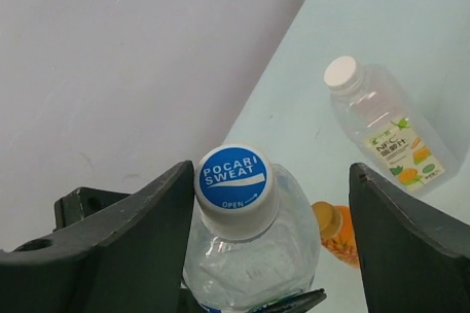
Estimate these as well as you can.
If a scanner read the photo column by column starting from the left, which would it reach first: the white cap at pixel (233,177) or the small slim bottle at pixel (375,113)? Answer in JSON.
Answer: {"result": "the white cap"}
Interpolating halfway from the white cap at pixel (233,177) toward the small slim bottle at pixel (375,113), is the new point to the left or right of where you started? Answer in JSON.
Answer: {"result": "right"}
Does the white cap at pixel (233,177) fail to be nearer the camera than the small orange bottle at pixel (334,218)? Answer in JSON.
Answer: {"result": "no"}
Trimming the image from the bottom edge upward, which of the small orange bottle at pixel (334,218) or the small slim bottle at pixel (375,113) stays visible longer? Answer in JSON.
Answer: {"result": "the small slim bottle"}
